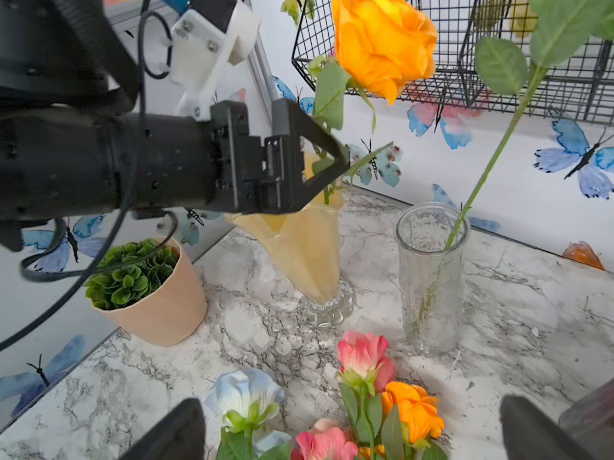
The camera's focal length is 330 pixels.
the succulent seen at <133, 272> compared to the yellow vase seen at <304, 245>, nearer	the yellow vase
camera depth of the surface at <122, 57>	15.8 centimeters
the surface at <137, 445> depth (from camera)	7.9 centimeters
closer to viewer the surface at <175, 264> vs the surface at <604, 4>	the surface at <604, 4>
